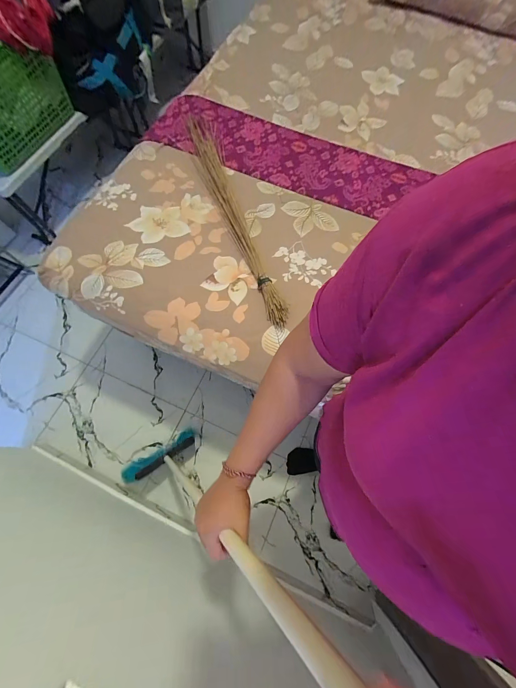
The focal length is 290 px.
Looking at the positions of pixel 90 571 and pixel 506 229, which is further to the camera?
pixel 90 571

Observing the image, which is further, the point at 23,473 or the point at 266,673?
the point at 23,473

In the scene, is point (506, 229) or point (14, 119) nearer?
point (506, 229)

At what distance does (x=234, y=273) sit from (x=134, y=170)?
464mm

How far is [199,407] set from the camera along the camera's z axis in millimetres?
1195

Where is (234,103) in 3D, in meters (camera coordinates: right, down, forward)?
(-0.081, -0.829, 0.982)

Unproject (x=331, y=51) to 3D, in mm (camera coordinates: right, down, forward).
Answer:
(265, -1058, 1033)

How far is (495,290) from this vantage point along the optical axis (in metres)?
0.15

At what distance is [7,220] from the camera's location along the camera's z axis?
137.0cm

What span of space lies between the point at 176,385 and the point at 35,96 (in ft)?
3.88

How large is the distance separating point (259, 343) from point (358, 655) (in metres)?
0.99

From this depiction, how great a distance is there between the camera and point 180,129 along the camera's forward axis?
875mm

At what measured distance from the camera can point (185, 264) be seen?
745 mm

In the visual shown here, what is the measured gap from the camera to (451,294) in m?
0.16

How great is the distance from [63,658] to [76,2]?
178.8cm

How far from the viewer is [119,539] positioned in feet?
2.64

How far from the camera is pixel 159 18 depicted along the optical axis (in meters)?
1.24

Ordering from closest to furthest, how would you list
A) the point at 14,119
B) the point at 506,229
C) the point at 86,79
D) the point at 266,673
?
the point at 506,229 < the point at 266,673 < the point at 14,119 < the point at 86,79

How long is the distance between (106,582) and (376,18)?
6.688 ft

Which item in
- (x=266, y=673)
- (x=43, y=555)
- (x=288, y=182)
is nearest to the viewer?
(x=266, y=673)

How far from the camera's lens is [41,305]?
1330 mm

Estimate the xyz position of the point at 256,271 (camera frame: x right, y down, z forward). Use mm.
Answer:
(-4, -190, 743)

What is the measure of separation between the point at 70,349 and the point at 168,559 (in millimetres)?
955
